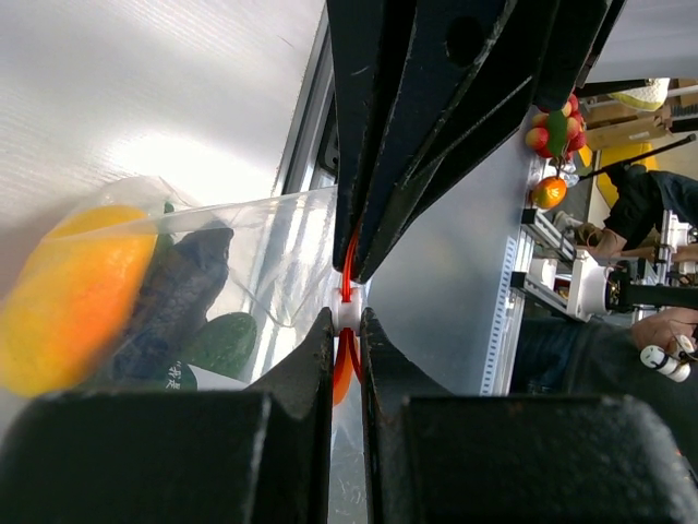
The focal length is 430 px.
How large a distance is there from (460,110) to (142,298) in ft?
0.873

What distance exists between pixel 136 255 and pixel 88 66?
12.8 cm

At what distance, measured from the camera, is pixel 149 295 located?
304mm

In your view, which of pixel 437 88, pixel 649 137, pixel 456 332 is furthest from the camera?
pixel 649 137

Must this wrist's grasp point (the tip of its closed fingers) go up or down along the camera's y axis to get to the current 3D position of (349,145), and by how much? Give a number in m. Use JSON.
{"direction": "up", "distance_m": 0.051}

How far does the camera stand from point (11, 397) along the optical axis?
0.839 feet

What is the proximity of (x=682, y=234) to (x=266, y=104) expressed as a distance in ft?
8.052

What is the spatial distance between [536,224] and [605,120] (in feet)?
12.038

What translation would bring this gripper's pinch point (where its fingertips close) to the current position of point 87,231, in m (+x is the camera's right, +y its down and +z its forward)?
(-0.166, -0.039, 0.119)

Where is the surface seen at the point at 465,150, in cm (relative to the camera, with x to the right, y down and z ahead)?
(3.6, -3.7, 13.6)

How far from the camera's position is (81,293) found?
260 mm

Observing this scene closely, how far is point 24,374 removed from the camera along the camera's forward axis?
251 mm

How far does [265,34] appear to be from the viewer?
37.3cm

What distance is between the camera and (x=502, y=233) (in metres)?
0.735

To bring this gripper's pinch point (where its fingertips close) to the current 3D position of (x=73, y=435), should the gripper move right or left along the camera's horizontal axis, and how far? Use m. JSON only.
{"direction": "left", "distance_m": 0.020}

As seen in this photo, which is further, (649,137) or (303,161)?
(649,137)

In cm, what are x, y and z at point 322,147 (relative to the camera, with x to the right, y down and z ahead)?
(-3.0, -11.7, 42.3)

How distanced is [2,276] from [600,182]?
173.47 inches

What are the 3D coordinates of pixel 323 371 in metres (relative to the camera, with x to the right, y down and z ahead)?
(-0.006, 0.023, 0.093)

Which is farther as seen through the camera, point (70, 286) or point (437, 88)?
point (70, 286)

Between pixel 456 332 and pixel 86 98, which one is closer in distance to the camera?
pixel 86 98

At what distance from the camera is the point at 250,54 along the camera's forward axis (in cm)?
36.3

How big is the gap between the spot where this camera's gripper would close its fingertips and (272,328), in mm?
267

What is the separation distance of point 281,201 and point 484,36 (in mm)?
328

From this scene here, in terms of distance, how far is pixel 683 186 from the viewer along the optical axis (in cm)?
223.5

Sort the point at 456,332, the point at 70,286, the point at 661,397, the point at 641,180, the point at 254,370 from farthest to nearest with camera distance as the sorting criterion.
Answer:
the point at 641,180
the point at 661,397
the point at 456,332
the point at 254,370
the point at 70,286

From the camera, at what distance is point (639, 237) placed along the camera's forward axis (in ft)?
7.648
